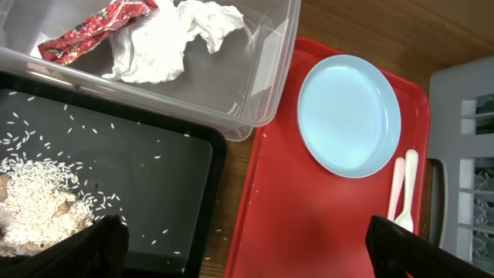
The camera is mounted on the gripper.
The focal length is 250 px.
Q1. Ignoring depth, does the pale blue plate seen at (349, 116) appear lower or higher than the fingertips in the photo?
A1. higher

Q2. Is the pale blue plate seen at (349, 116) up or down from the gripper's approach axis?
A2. down

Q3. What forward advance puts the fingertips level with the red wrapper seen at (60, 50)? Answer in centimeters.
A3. 20.8

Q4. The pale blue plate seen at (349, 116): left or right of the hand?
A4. right

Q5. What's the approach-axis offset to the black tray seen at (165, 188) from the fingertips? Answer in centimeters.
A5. 17.5

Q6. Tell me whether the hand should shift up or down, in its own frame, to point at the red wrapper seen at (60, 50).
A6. up

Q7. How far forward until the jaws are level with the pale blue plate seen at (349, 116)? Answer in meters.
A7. 0.296

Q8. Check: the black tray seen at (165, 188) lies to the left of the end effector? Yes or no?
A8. yes

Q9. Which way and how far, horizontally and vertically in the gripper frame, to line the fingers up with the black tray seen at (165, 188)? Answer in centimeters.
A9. left 9.9, then down 11.3

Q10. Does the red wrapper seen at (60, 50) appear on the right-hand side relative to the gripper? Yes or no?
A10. no

